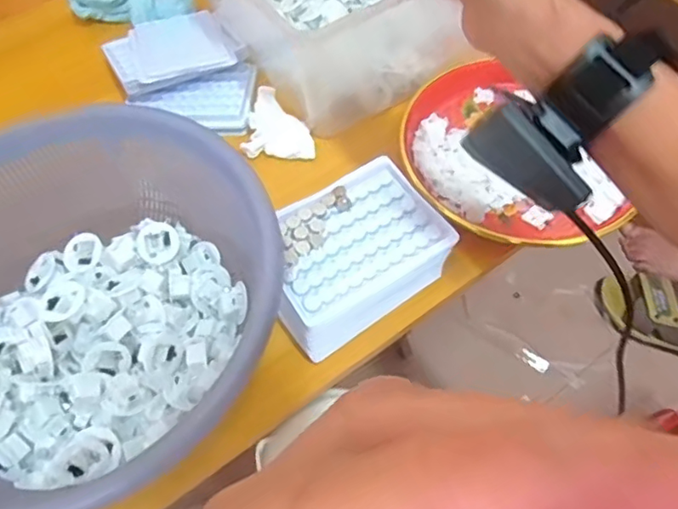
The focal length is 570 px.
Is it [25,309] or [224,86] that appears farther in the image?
[224,86]

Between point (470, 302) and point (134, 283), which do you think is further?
point (470, 302)

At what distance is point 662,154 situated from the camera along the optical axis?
278mm

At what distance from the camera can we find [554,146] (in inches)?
12.00

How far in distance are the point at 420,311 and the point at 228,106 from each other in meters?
0.277

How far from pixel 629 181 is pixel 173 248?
330 millimetres

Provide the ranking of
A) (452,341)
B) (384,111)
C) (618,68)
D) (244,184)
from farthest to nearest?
(452,341) → (384,111) → (244,184) → (618,68)

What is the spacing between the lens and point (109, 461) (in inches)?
14.23

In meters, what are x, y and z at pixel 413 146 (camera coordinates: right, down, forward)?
(0.070, -0.101, 0.534)

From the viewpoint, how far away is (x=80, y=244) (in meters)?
0.463

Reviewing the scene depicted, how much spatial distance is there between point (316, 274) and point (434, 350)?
0.603 metres

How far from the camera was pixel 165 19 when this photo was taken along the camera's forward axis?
62.7 centimetres

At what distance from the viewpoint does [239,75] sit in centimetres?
58.7

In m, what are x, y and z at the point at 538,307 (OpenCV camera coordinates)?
(0.352, 0.094, 1.006)

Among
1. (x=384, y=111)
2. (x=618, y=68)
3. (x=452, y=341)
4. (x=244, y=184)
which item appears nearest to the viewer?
(x=618, y=68)

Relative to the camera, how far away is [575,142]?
0.304m

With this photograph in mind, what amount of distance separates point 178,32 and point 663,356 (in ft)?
2.970

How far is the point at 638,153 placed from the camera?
0.286m

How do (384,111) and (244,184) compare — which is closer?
(244,184)

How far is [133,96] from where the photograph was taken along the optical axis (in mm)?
568

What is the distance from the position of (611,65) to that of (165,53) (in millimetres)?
448

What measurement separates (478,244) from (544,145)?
7.34 inches

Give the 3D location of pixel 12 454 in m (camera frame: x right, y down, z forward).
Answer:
(-0.204, 0.125, 0.354)
